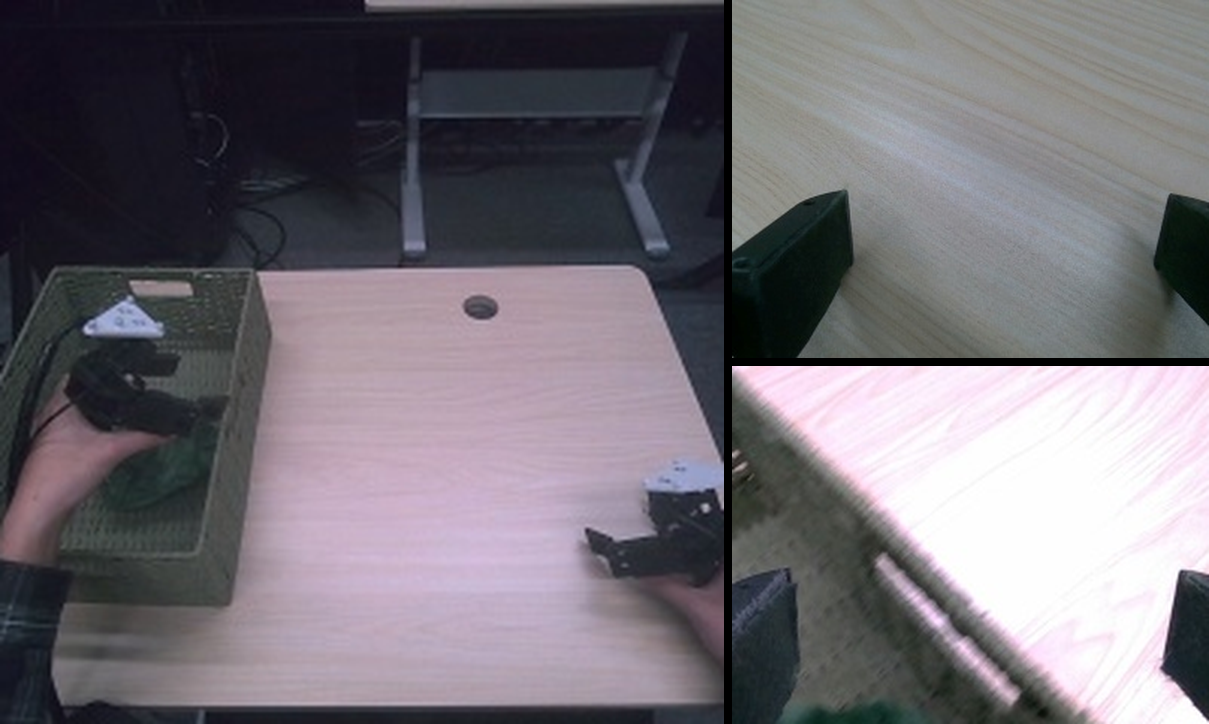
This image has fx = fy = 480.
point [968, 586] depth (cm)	28.7
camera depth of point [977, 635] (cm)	14.8
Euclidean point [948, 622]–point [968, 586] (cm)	13.2
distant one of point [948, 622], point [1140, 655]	point [1140, 655]
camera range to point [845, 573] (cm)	25.5
